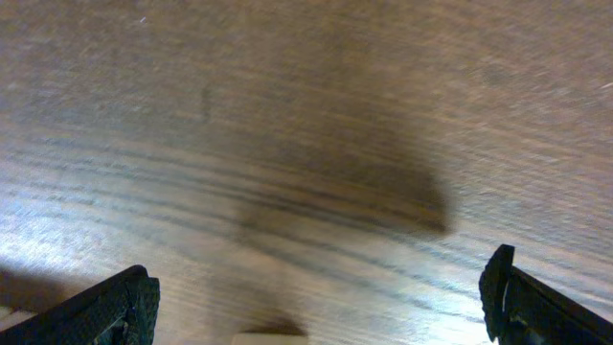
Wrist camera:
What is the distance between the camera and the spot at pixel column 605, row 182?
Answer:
~4.4 inches.
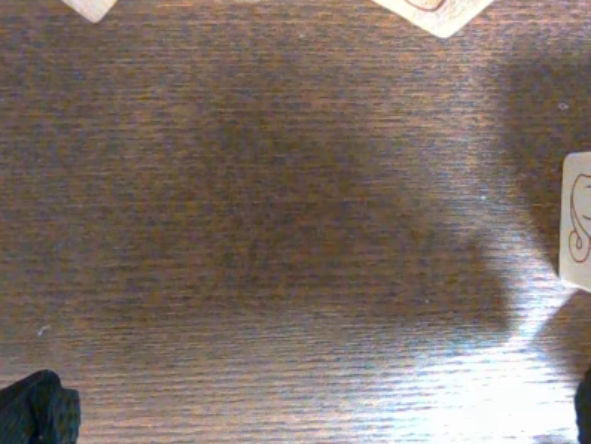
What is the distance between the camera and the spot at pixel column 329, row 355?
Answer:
~4.6 inches.
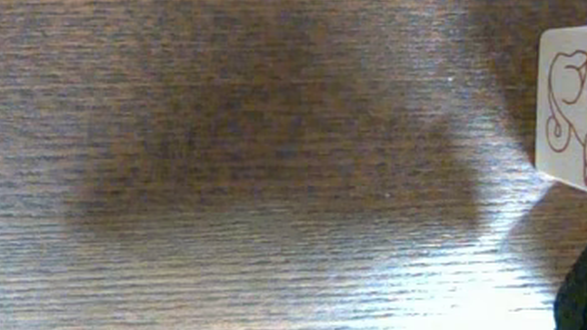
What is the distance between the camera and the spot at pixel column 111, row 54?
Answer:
~4.2 inches.
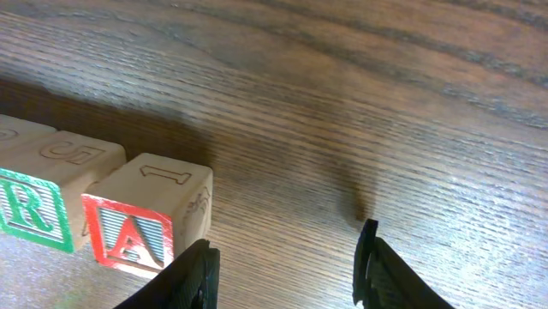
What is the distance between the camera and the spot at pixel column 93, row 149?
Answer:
~4.1 inches.
